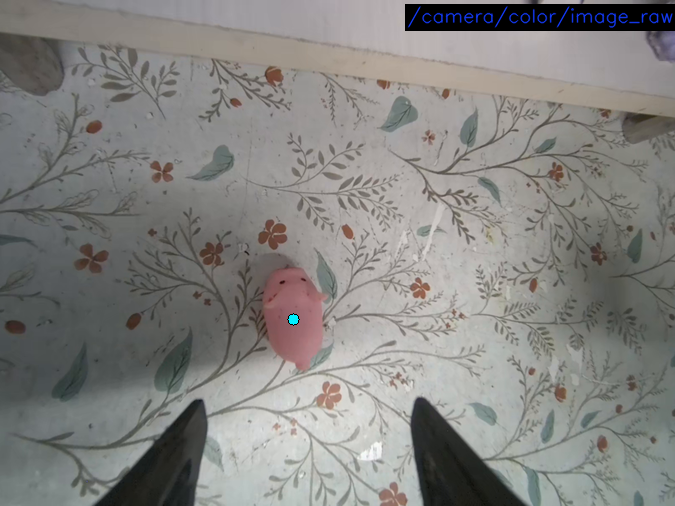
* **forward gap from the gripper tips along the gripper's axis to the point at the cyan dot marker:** 5.2 cm
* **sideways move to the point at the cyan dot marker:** 0.6 cm left
